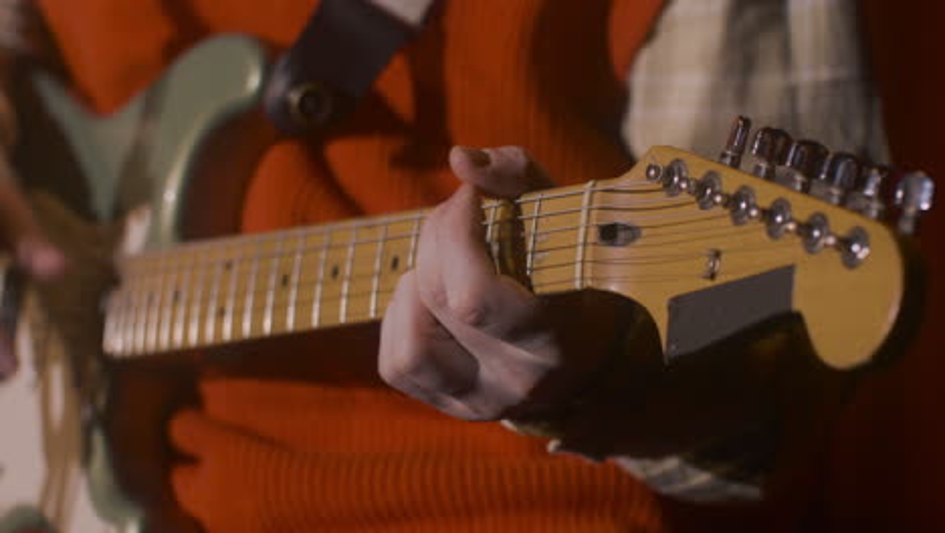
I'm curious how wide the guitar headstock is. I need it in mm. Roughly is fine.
Close to 70 millimeters.

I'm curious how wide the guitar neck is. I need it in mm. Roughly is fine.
Close to 48 millimeters.

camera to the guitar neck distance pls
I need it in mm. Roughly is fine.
The camera is 746 millimeters from the guitar neck.

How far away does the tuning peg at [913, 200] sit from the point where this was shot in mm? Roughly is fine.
516 millimeters from the camera.

